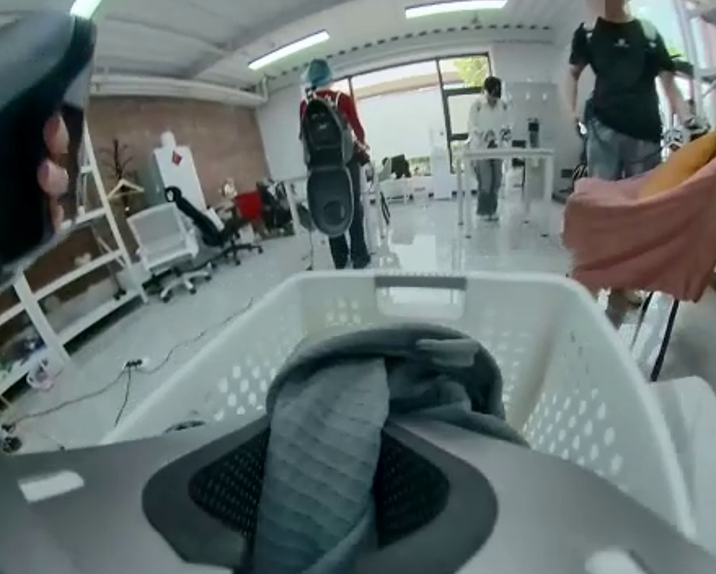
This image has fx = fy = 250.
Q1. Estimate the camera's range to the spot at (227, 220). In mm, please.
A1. Maybe 2668 millimetres.

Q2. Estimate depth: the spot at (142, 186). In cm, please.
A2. Its depth is about 224.6 centimetres.

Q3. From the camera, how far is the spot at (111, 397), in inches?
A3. Its depth is about 35.6 inches.

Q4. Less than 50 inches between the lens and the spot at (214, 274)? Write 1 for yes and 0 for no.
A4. 0

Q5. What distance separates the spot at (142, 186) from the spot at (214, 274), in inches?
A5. About 59.9 inches apart.

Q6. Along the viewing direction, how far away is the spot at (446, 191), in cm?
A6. The spot at (446, 191) sits about 416.9 centimetres away.

